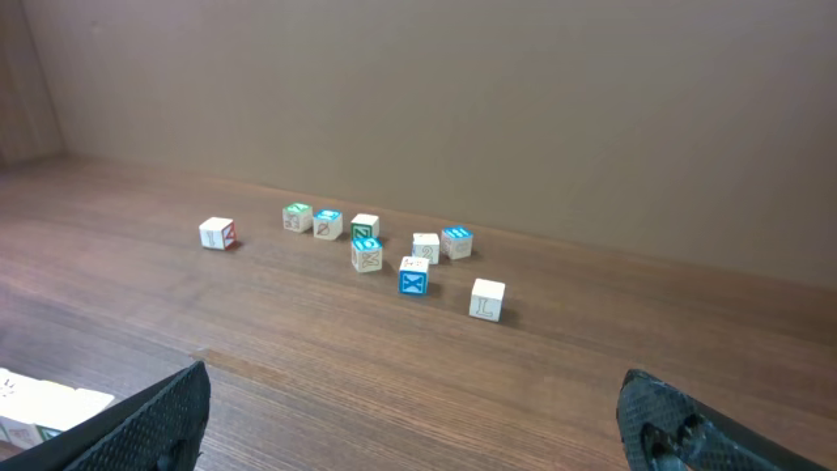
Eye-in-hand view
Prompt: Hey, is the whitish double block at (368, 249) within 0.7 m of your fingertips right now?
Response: Yes.

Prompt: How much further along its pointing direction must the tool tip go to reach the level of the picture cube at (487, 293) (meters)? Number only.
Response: 0.290

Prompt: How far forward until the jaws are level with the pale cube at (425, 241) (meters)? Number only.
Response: 0.400

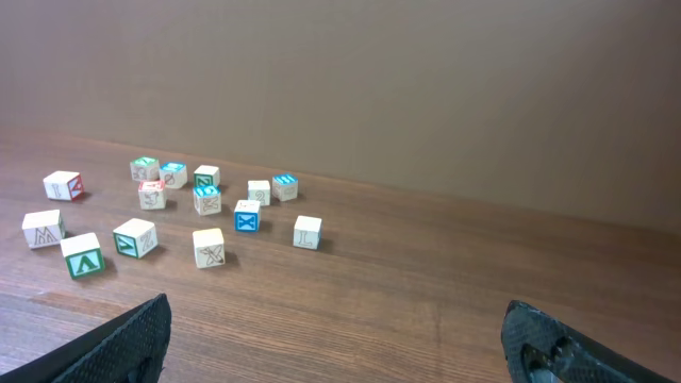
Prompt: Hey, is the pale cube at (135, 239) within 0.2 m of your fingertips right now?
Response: No.

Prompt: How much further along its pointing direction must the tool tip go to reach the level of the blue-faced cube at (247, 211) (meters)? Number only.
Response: 0.320

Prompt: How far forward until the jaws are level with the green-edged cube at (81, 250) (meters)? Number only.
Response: 0.208

